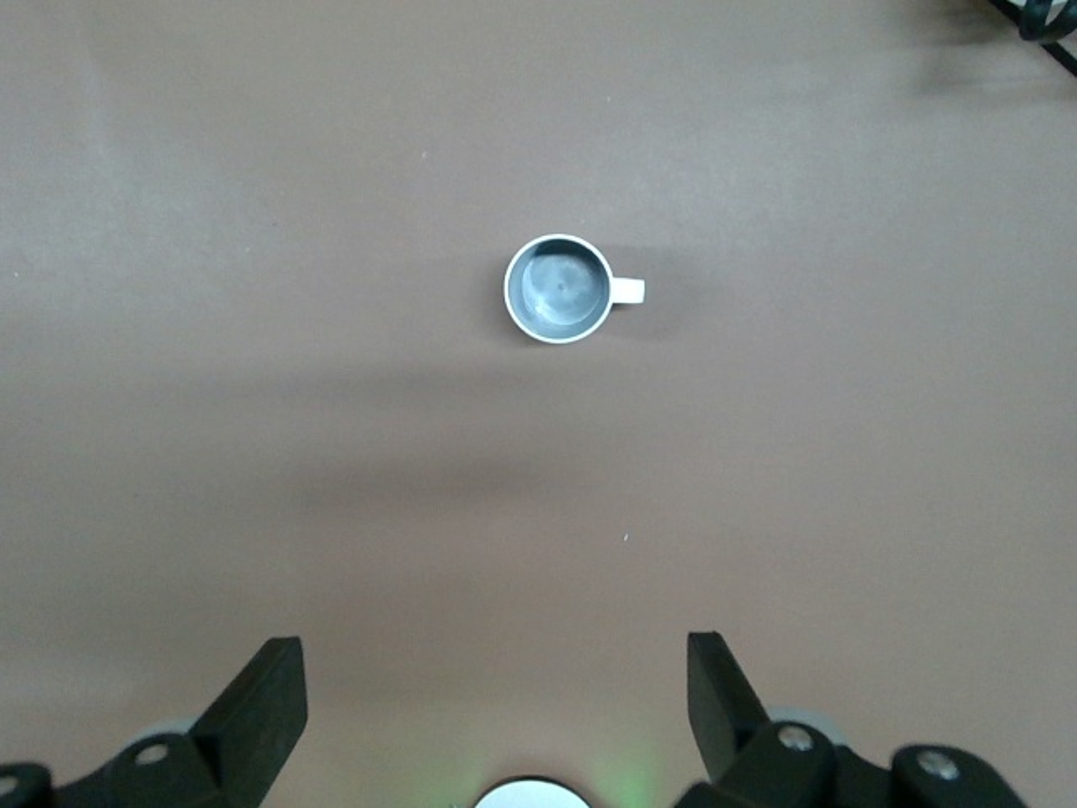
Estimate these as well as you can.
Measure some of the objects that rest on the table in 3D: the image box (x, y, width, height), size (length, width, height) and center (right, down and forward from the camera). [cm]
white mug: [505, 234, 140, 111], [10.7, 9.2, 3.4], [2.5, -10.3, 56.4] cm

